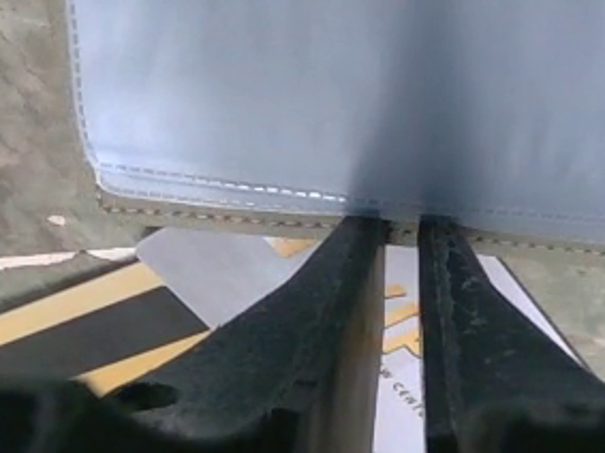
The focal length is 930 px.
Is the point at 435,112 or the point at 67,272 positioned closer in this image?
the point at 435,112

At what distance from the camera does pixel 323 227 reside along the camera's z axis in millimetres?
142

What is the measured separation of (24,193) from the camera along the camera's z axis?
0.170 meters

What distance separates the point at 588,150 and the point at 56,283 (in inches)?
4.18

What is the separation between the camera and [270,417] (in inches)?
2.76

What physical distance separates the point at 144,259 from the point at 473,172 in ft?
0.228

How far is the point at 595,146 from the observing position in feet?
0.400

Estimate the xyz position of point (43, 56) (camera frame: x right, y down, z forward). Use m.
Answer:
(-0.040, -0.027, 0.150)

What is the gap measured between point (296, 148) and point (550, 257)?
5.2 centimetres

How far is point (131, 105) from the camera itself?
13.4cm

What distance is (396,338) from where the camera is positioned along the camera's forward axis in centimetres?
17.1

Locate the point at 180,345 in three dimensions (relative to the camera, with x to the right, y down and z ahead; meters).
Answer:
(-0.022, 0.022, 0.185)

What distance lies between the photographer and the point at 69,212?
0.171m

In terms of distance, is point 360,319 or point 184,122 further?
point 184,122

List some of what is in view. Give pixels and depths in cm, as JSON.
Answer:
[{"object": "grey-taupe card holder", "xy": [424, 28], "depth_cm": 11.8}]

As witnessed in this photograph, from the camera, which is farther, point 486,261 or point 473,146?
point 486,261

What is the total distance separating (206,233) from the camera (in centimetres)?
16.5
